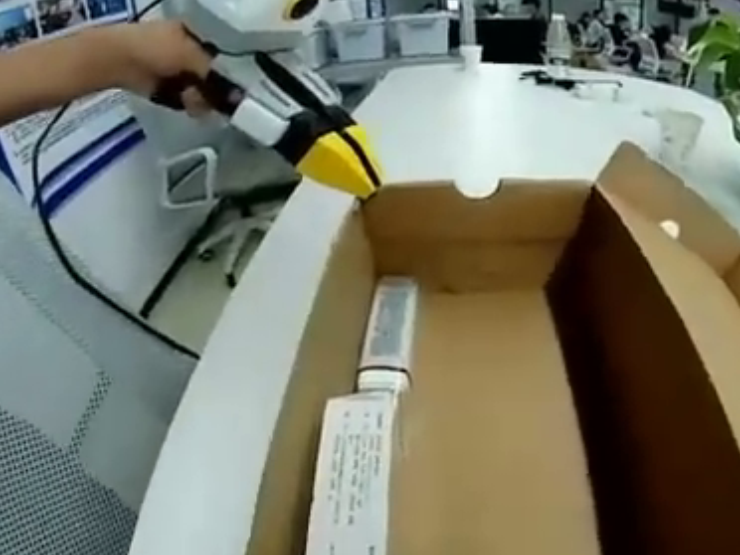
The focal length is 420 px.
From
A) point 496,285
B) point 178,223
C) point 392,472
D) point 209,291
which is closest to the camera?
point 392,472

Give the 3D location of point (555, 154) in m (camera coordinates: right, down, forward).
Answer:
(0.243, -0.180, 0.521)

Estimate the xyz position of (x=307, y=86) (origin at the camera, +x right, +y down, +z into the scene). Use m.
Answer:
(-0.043, -0.129, 0.259)

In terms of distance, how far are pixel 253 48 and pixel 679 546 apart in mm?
333

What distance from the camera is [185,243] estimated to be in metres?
2.06

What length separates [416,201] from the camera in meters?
0.27

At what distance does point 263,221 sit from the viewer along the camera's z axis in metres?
1.95

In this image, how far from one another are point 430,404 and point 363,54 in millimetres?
2223

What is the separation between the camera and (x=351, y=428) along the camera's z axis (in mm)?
150

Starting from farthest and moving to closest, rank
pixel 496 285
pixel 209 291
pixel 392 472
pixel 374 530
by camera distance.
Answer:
1. pixel 209 291
2. pixel 496 285
3. pixel 392 472
4. pixel 374 530

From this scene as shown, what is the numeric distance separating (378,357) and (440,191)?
11.0cm

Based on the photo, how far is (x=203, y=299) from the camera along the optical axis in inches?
69.50

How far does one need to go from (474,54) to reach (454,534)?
138.3 cm

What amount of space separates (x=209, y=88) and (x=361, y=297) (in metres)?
0.17

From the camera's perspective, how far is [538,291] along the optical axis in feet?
0.93

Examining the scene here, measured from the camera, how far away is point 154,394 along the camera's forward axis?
27.6 cm

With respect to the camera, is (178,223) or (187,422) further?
(178,223)

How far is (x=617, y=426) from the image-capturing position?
176 millimetres

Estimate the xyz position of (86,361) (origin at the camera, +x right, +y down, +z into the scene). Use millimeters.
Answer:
(-201, 44, 245)

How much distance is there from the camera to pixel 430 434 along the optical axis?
208mm

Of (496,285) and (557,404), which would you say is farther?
(496,285)

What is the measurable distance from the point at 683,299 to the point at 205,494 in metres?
0.27

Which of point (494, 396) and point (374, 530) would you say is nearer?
point (374, 530)
